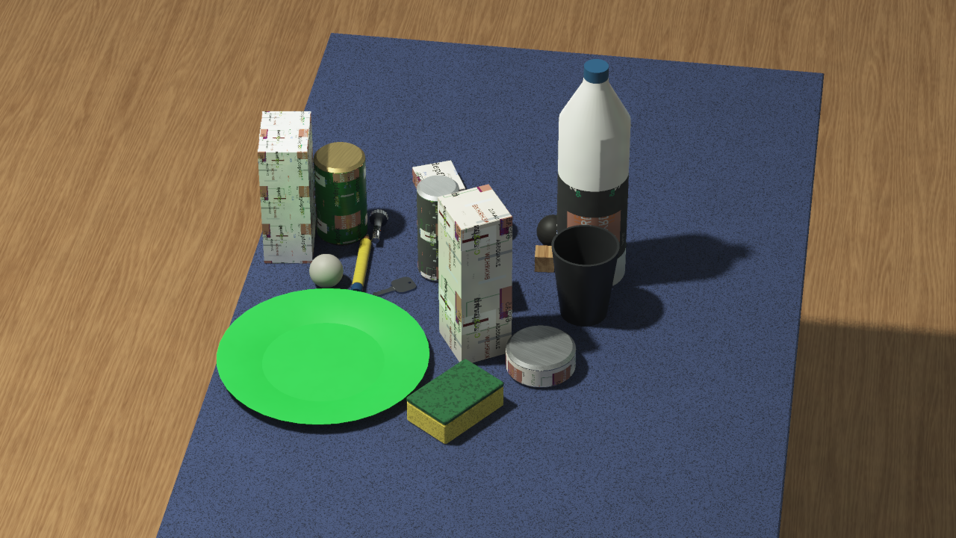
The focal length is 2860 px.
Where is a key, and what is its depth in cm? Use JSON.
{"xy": [399, 287], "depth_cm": 360.5}
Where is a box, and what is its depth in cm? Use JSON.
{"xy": [287, 187], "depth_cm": 357.4}
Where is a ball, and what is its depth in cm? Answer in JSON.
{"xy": [326, 270], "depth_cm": 358.0}
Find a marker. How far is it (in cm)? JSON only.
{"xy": [361, 264], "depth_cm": 362.4}
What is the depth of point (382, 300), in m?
3.564
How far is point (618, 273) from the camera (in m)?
3.609
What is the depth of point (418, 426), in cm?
339.4
